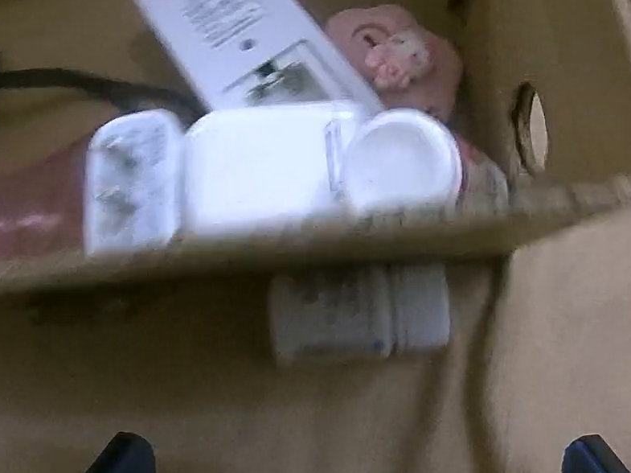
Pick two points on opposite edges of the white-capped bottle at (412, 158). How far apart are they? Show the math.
True size ≈ 2.9 cm
Opposite edges: (343, 166), (478, 151)
Size in pixels = sqrt((478 - 343)^2 + (166 - 151)^2) = 136 px
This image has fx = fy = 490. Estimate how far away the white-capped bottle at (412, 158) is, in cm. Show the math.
Distance = focal length * true size / size in pixels = 490 * 2.9 / 136 = 10.4 cm
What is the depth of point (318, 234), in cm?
6.2
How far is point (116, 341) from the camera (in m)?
0.146
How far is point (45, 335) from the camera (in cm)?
14.8
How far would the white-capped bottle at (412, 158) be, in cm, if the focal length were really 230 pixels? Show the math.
Distance = focal length * true size / size in pixels = 230 * 2.9 / 136 = 4.9 cm
